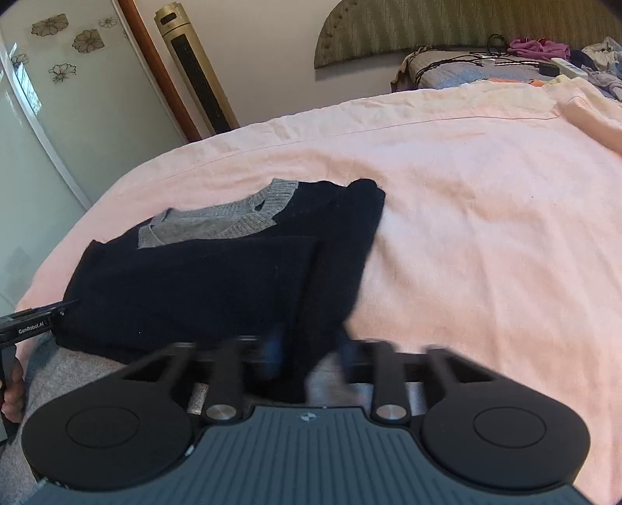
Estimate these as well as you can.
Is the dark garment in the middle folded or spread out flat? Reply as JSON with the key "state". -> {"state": "folded"}
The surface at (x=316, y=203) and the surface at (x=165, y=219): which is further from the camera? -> The surface at (x=165, y=219)
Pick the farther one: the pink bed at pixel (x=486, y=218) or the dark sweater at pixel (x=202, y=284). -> The dark sweater
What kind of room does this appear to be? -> It appears to be a bedroom.
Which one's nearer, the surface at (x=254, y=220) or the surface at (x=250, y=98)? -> The surface at (x=254, y=220)
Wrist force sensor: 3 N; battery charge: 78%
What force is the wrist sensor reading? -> The wrist force sensor is reading 3 N.
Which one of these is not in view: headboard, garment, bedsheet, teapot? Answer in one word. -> Teapot
